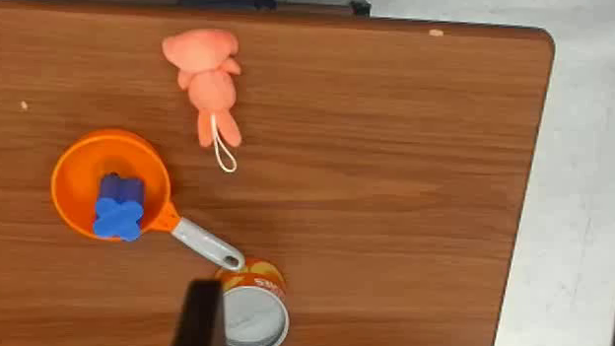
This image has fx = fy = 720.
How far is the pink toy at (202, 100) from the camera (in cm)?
52.0
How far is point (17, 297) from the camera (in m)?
0.617
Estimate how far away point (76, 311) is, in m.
0.623
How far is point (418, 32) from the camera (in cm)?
53.9
